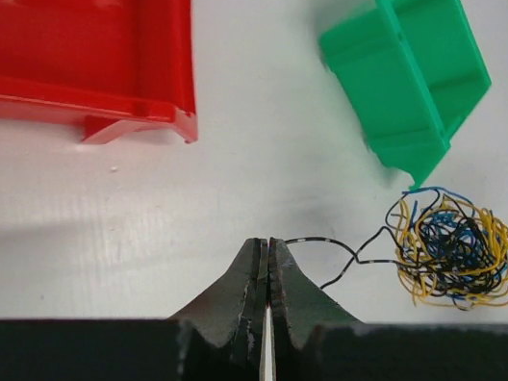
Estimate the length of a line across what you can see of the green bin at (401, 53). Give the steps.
Real span ≈ 13.3 cm
Edges: (354, 108), (476, 45)
Span in pixels = √((476 − 354)² + (108 − 45)²) = 137 px
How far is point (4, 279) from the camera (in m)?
0.218
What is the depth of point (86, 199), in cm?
24.6
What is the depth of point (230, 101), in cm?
31.4
